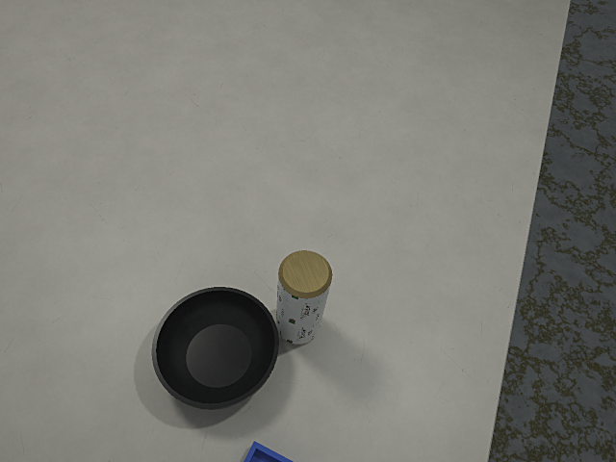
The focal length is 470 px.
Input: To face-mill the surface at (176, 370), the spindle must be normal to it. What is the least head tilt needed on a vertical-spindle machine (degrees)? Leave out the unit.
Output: 39
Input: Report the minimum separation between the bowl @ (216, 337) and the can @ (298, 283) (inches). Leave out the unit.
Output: 0.2
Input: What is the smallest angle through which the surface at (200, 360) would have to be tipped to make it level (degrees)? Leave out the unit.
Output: 0
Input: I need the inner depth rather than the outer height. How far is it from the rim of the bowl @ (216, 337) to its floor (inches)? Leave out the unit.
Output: 1.5
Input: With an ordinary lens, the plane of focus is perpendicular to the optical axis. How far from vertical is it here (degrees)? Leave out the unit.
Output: 56
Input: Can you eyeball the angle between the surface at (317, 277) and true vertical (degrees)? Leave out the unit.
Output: 90
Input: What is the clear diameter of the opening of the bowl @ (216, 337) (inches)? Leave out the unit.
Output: 5.0
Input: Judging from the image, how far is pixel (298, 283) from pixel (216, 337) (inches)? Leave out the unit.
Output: 6.2
